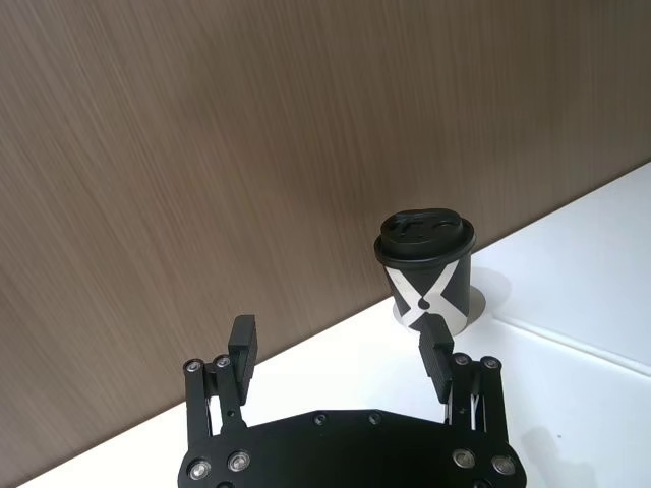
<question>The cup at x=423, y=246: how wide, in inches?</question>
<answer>Around 2.9 inches across.</answer>
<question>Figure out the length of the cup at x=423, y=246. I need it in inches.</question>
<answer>It's 4.5 inches long.</answer>
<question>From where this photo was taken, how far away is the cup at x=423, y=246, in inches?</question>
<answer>I'd estimate 13.0 inches.</answer>
